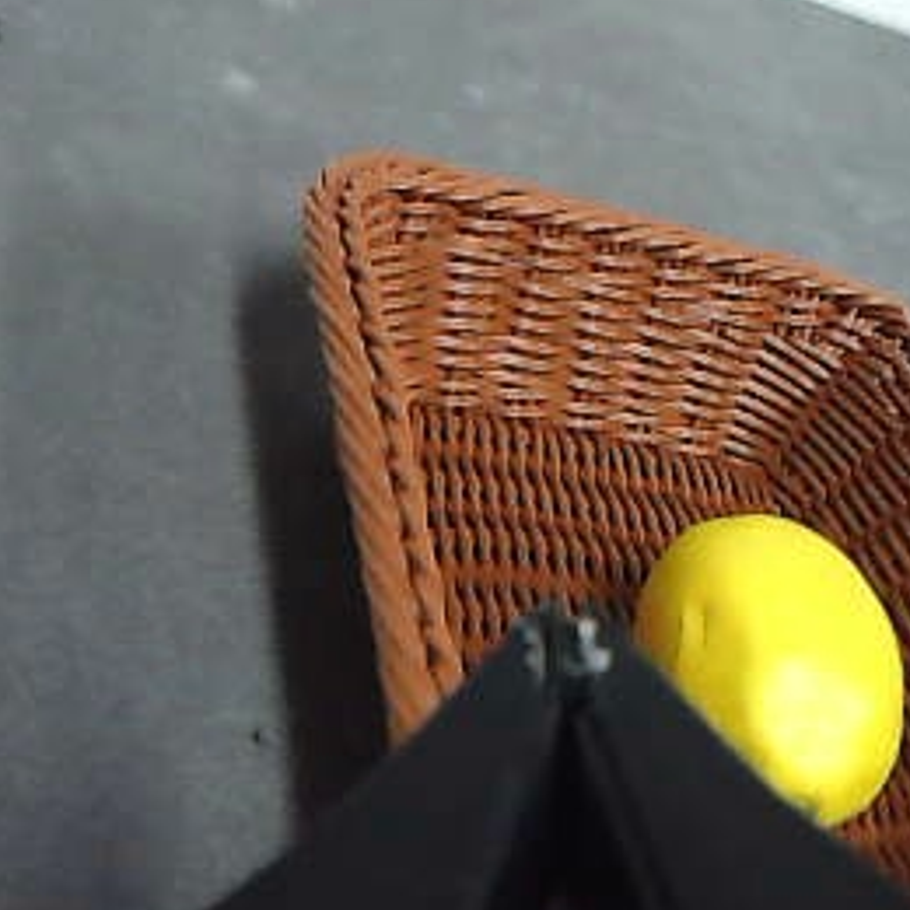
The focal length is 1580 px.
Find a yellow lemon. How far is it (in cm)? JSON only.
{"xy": [761, 617], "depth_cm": 32.5}
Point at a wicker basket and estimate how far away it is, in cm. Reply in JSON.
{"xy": [565, 379], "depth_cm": 43.5}
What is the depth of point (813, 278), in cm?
45.3
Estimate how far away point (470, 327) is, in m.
0.419
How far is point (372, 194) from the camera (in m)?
0.381
